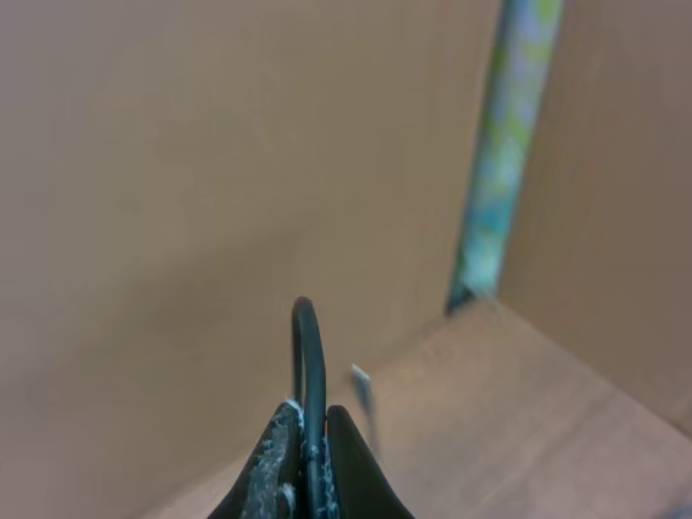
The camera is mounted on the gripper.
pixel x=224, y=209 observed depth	29 cm
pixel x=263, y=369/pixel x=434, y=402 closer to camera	pixel x=263, y=369
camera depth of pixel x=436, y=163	39 cm
